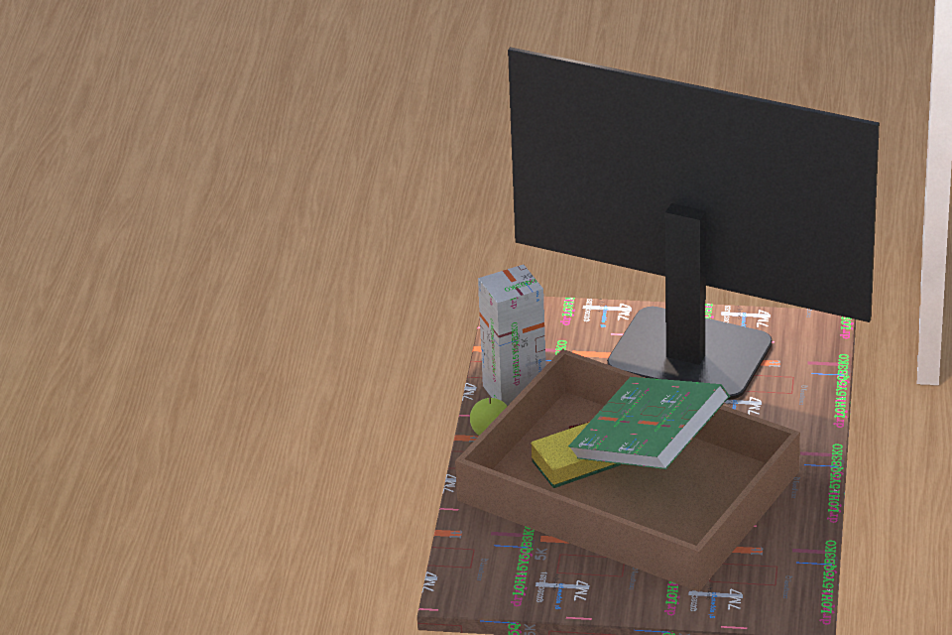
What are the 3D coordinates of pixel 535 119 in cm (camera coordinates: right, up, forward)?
(8.7, 29.3, 502.8)

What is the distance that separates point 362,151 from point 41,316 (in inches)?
32.68

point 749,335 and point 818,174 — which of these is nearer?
point 818,174

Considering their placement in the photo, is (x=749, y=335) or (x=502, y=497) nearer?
(x=502, y=497)

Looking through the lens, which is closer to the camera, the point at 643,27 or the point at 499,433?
the point at 499,433

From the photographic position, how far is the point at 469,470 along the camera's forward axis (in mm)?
4875

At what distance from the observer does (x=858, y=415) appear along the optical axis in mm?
6425

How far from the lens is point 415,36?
753.8cm

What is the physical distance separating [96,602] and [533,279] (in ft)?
4.729

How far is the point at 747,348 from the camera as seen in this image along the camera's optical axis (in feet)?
16.953

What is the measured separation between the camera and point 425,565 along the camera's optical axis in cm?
613.3

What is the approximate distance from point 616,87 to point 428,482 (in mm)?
1553

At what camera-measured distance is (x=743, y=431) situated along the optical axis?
4.951 metres

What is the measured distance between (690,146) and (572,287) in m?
1.855

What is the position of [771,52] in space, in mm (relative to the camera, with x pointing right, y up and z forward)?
(646, 581, 7433)

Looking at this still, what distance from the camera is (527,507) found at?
4.850m

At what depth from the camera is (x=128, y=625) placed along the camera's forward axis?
19.796 ft
